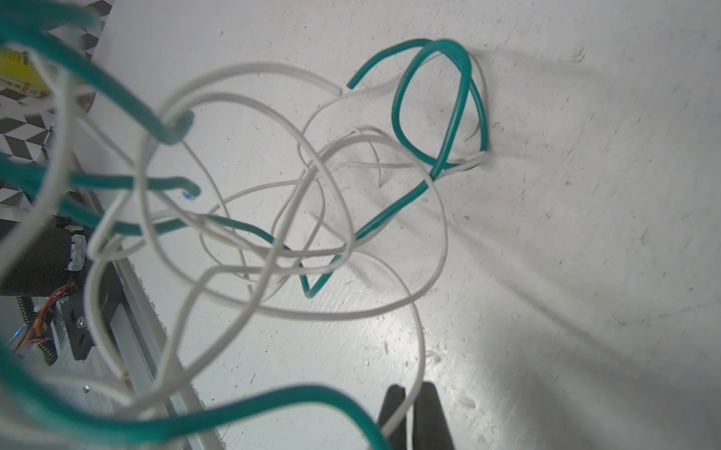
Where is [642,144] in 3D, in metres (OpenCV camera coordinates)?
(0.097, -0.026, 0.102)

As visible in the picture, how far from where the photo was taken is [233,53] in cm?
29.1

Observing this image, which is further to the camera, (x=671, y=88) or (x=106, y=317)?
(x=106, y=317)

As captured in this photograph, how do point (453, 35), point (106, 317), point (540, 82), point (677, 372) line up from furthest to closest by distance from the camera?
1. point (106, 317)
2. point (453, 35)
3. point (540, 82)
4. point (677, 372)

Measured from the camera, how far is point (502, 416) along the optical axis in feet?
0.371

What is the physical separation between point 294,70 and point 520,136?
16.0cm

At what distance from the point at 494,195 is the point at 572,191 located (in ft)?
0.095

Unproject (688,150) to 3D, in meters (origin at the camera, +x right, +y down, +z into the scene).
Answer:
(0.106, -0.023, 0.093)

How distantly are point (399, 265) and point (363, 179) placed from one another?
5.0cm

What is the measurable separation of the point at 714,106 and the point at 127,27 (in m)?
0.624

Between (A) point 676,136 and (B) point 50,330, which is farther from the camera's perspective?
(B) point 50,330

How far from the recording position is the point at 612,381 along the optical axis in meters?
0.094

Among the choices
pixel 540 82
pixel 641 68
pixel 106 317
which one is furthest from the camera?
pixel 106 317

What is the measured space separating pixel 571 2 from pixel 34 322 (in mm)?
503

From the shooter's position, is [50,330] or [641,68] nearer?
[641,68]

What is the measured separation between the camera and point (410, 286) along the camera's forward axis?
0.488 feet

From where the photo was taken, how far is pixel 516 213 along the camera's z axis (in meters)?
0.125

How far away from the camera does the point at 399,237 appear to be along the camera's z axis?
158 mm

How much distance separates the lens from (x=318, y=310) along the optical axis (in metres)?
0.183

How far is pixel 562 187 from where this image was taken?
11.6 cm

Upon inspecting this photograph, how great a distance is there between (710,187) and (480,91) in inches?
3.49

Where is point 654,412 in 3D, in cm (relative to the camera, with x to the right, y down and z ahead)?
(8.5, 5.1, 8.7)

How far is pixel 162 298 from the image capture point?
0.940 ft
